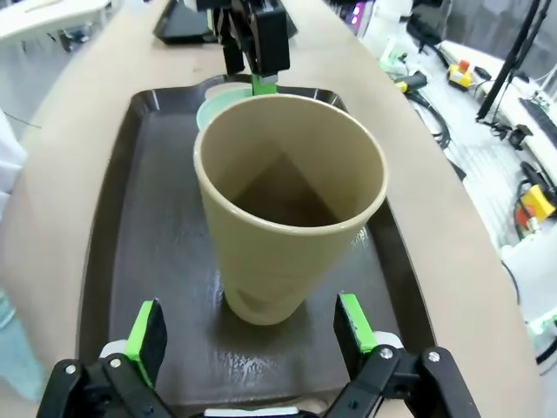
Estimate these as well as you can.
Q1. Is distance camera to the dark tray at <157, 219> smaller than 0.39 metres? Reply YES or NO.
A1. YES

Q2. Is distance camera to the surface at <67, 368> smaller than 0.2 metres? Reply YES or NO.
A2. YES

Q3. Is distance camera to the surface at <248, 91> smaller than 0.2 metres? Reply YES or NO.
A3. NO

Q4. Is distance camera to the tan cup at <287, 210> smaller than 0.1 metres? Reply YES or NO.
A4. NO

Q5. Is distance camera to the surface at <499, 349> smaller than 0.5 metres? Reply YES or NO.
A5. YES

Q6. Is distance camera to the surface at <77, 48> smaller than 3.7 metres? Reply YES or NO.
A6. YES

